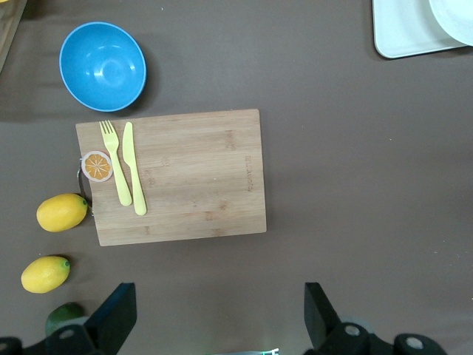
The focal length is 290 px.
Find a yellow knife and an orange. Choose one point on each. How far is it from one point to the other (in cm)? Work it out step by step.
Yellow knife: pixel (128, 146), depth: about 51.4 cm
Orange: pixel (96, 164), depth: about 51.9 cm
Difference in the image plane: about 7.0 cm
Depth difference = 51.9 - 51.4 = 0.5 cm
Total distance = sqrt(difference in the image plane^2 + depth difference^2) = sqrt(7.0^2 + 0.5^2) = 7.0 cm
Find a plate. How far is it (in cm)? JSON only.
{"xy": [454, 14], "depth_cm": 50.4}
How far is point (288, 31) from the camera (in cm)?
50.0
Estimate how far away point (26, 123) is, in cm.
51.5
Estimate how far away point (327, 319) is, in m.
0.114
